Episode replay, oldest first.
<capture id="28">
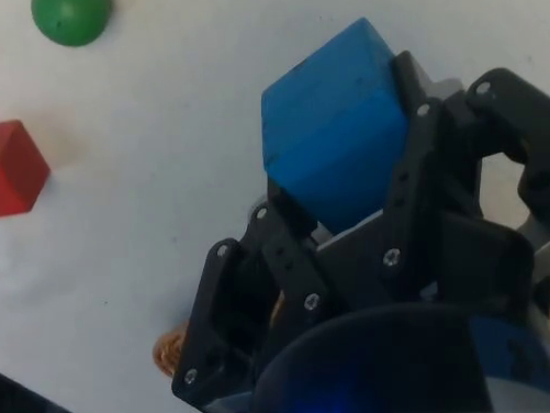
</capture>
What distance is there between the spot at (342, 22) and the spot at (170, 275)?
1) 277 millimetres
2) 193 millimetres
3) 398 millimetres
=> 1)
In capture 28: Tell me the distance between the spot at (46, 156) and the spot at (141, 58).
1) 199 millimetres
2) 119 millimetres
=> 2)
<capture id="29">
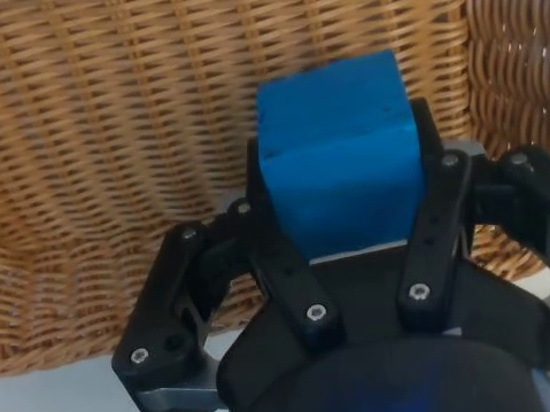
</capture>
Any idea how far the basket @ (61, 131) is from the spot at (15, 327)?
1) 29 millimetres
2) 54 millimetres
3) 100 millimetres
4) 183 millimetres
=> 3)
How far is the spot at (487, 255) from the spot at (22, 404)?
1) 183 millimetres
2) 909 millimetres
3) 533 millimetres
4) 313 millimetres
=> 4)
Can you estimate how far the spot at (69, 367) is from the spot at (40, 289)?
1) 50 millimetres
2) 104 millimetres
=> 2)
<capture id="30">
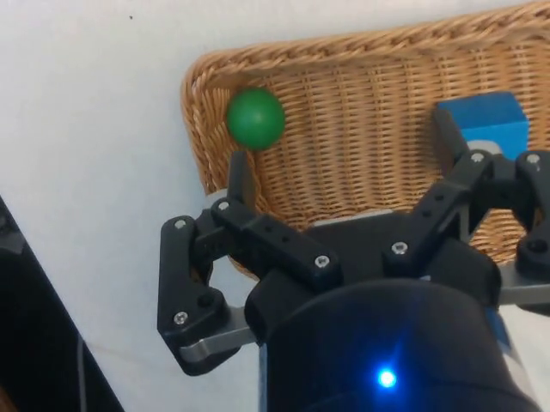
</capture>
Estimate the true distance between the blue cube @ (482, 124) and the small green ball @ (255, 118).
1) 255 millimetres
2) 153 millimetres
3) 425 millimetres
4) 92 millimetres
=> 2)
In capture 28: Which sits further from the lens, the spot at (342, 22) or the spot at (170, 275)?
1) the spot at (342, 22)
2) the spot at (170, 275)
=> 2)
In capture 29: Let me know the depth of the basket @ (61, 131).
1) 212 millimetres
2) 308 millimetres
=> 2)
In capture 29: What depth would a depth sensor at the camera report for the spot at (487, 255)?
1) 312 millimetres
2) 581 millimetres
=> 1)
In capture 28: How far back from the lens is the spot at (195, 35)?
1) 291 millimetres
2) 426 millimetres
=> 2)
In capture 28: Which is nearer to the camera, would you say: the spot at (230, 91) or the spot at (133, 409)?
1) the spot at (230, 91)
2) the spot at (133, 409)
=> 1)
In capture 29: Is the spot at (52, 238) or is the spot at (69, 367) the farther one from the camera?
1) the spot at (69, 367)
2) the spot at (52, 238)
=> 1)
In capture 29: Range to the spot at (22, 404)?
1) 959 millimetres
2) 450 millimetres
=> 2)
